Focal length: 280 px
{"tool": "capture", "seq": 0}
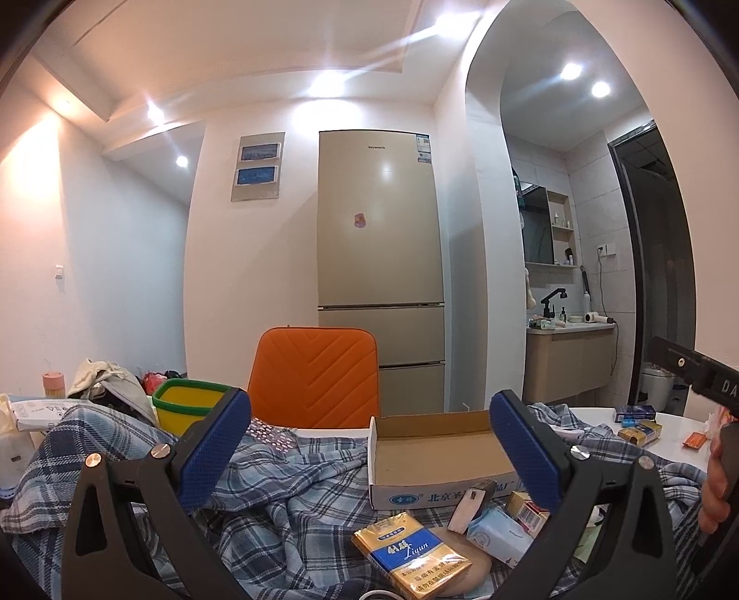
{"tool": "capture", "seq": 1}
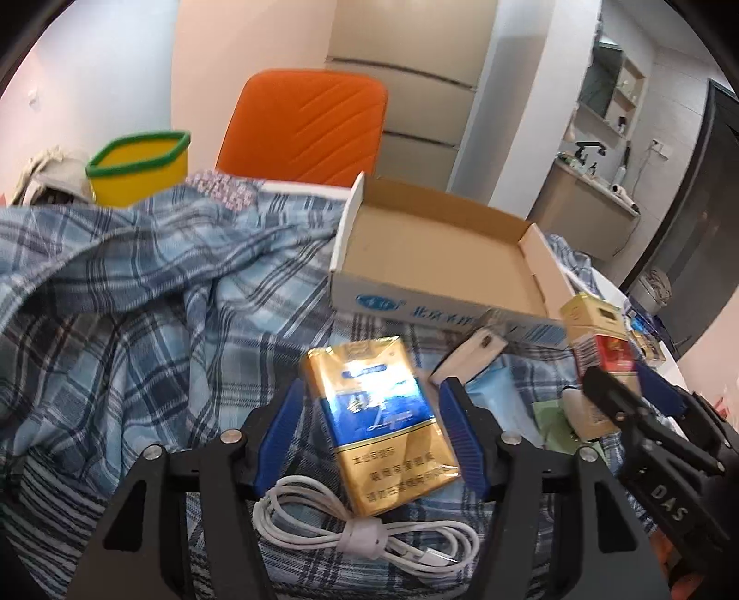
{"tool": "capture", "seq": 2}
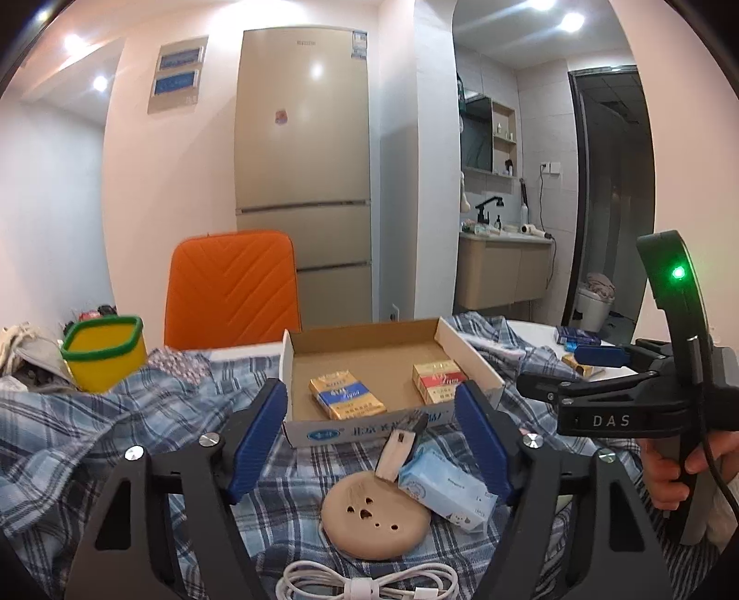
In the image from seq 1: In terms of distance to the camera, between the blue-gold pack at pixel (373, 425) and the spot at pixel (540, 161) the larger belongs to the spot at pixel (540, 161).
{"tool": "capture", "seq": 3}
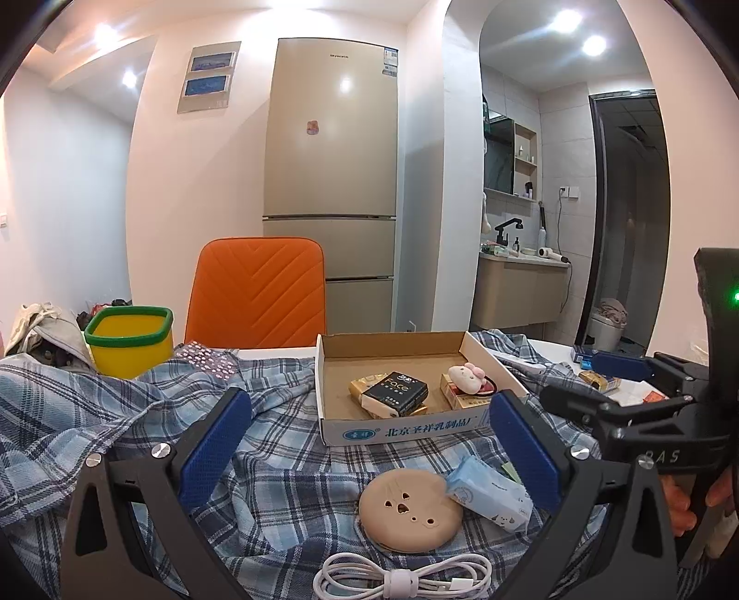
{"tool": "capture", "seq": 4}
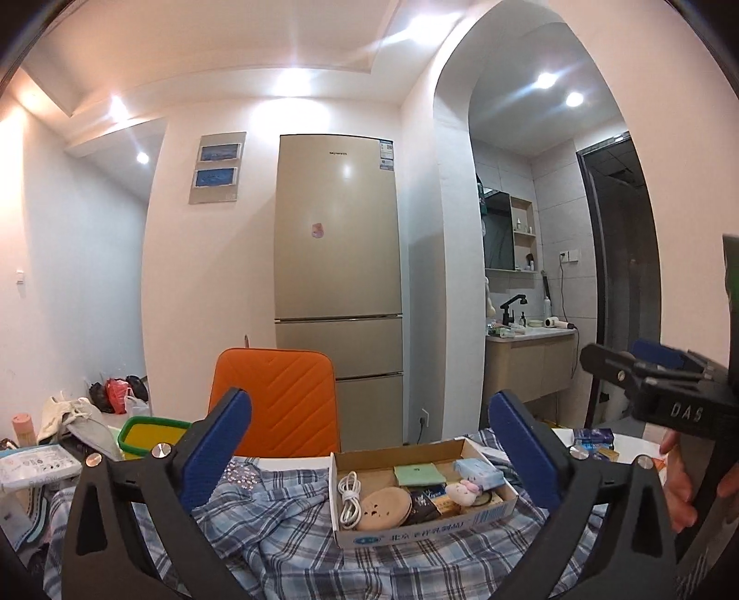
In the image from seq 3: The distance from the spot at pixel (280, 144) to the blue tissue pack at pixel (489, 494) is 4 feet.
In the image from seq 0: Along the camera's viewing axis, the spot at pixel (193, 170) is 8 feet out.
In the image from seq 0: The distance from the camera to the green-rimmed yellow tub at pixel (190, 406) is 1 foot.
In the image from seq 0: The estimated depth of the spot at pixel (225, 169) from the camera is 5 feet.
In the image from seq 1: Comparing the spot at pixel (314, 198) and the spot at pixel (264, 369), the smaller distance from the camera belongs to the spot at pixel (264, 369).
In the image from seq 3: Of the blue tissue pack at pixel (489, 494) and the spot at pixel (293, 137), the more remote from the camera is the spot at pixel (293, 137).
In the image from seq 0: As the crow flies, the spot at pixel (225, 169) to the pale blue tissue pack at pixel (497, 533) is 7 feet.
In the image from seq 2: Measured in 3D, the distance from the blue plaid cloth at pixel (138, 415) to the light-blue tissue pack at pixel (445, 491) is 1 foot.
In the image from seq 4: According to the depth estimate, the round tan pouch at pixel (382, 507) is 1 foot from the camera.
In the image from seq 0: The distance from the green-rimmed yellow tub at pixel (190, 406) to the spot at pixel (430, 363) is 3 feet.
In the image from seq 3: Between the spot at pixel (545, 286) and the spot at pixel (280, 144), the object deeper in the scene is the spot at pixel (545, 286).
